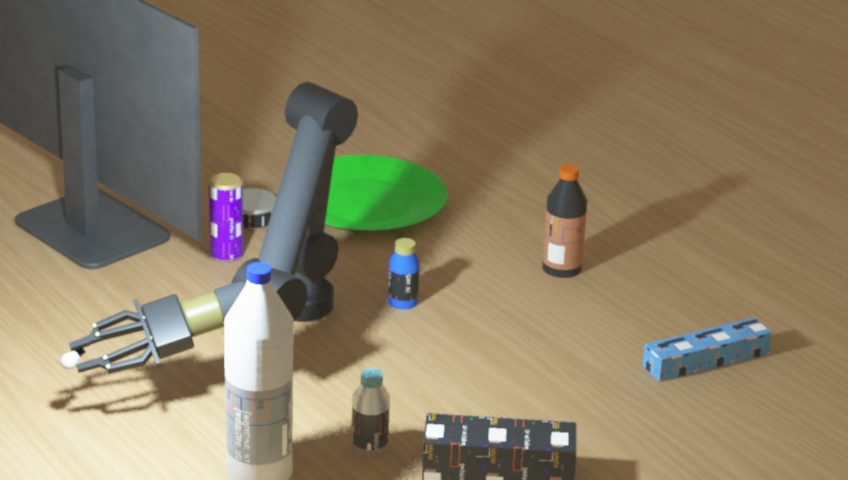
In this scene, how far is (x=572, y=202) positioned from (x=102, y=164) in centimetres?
73.3

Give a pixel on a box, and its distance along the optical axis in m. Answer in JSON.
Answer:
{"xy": [706, 349], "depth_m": 3.050}

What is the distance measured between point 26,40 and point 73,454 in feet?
2.628

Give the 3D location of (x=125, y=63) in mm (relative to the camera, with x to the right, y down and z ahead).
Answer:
(-446, -263, 3139)

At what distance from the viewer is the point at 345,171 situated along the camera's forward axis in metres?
3.563

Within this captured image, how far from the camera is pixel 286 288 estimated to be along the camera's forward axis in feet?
9.400

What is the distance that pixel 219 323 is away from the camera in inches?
113.11

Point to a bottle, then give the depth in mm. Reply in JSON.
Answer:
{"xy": [565, 226], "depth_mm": 3247}

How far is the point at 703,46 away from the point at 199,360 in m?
1.483

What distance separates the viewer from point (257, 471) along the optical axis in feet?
9.043

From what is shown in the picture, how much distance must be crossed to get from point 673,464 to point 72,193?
3.529 feet

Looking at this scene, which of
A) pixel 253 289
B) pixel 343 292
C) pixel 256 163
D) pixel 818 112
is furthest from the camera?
pixel 818 112

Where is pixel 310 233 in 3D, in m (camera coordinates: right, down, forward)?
(-0.167, -0.010, 3.099)

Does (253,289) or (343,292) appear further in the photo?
(343,292)

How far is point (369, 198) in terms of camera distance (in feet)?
11.458

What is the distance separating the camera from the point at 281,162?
3.605 m

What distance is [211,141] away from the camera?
3666 millimetres

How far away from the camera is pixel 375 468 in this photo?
2823 mm
